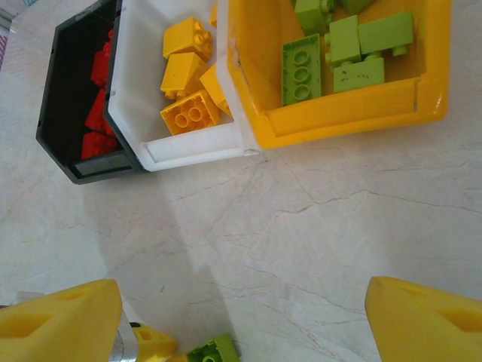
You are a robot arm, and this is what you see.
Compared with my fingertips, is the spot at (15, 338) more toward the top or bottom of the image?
Bottom
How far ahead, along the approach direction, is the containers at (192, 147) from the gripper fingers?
About 6.7 inches
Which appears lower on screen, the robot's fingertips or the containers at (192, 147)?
The robot's fingertips
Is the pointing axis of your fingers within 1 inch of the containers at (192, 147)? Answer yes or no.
No
